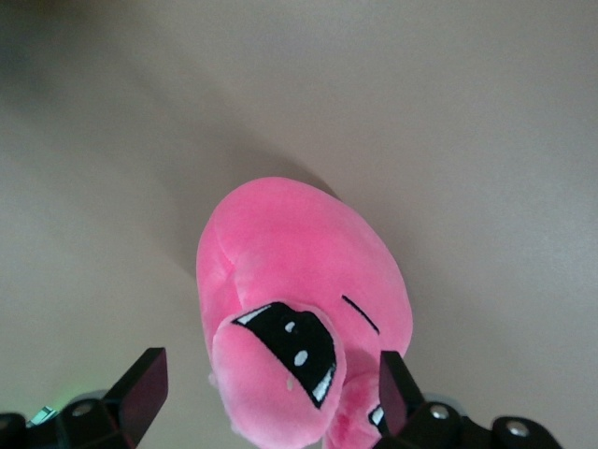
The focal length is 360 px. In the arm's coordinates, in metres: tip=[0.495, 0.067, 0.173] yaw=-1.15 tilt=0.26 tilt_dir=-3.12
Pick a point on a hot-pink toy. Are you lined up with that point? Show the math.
Hot-pink toy: at (304, 301)
Spot straight below the gripper: (277, 357)
Error right in the picture: about 0.009 m
Error up in the picture: about 0.011 m
Picture right, in the arm's axes = (cos(yaw), sin(yaw)) = (cos(-1.15), sin(-1.15)) = (0.408, -0.913)
Picture up, in the arm's axes = (-sin(yaw), cos(yaw)) = (0.913, 0.408)
Move = error right * picture right + error up * picture up = 0.009 * (0.408, -0.913) + 0.011 * (0.913, 0.408) = (0.014, -0.004) m
New position = tip + move = (0.495, 0.067) + (0.014, -0.004) = (0.509, 0.063) m
Length of the move = sqrt(0.014^2 + (-0.004)^2) = 0.015 m
Lined up (within 0.02 m)? 0.015 < 0.02, so yes
